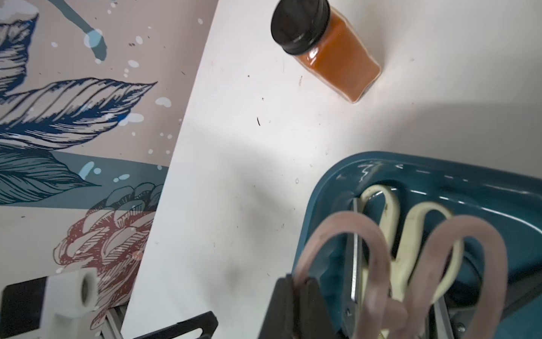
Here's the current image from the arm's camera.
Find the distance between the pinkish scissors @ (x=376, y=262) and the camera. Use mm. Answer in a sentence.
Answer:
Measured from the camera, the pinkish scissors @ (x=376, y=262) is 107 millimetres away.
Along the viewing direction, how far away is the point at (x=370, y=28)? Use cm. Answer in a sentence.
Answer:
From the lens, the point at (x=370, y=28) is about 23.3 centimetres away.
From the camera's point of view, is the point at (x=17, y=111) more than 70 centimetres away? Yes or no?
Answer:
No.
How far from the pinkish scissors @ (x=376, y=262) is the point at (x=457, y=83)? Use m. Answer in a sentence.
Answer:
Measured point to point, the point at (x=457, y=83) and the pinkish scissors @ (x=376, y=262) are 0.159 metres apart.
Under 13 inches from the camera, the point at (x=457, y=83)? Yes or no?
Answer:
Yes.
